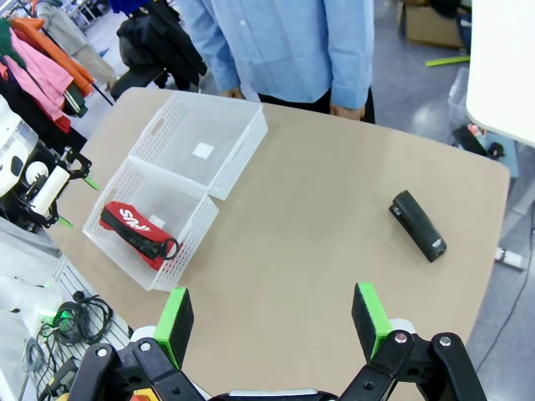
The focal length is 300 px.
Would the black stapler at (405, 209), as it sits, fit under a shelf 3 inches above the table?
yes
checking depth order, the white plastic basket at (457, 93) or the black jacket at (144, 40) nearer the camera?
the white plastic basket
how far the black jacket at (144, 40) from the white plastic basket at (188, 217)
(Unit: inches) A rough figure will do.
74 inches
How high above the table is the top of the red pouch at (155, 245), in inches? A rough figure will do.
4 inches
